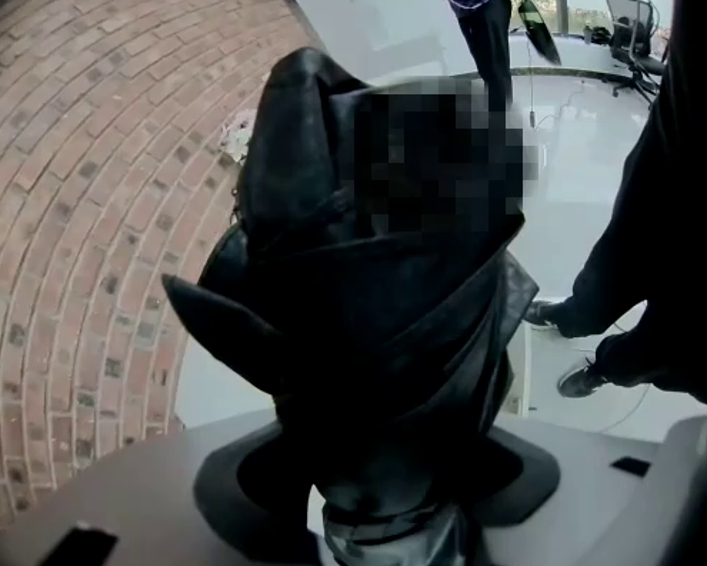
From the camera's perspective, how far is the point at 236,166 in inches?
24.72

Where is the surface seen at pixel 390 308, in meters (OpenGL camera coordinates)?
(0.010, -0.007, -0.060)

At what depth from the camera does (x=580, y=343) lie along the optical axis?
1.884 ft

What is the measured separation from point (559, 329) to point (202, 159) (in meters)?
1.349

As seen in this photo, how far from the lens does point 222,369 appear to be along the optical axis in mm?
373

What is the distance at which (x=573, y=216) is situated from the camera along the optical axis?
2.588 feet

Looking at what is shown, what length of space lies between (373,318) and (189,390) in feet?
1.890

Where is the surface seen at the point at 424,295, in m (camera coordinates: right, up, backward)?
(0.020, -0.003, -0.059)

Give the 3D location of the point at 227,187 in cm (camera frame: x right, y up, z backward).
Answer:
(-39.0, 29.5, -60.8)

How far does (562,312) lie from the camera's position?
1.880ft

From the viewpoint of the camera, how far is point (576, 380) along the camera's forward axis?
52.5 cm

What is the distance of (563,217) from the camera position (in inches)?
32.27

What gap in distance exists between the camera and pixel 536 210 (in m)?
0.901

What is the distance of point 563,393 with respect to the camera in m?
0.535

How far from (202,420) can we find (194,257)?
1.310 ft
